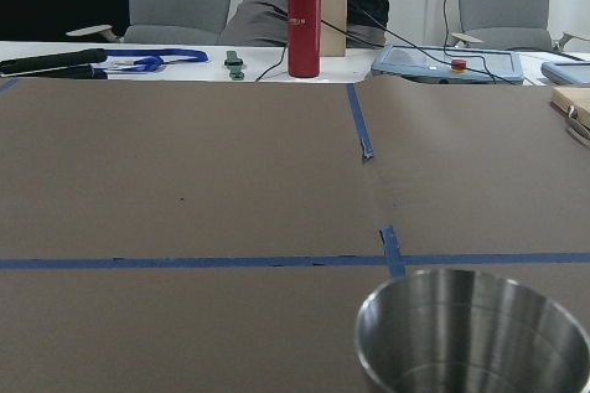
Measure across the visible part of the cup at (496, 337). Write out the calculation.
True size ≈ 4.9 cm
Edge pixels: (355, 337), (588, 337)
Size in pixels = 588 - 355 = 233 px
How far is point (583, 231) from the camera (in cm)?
39.7
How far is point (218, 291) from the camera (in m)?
0.32
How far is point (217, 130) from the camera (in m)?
0.56
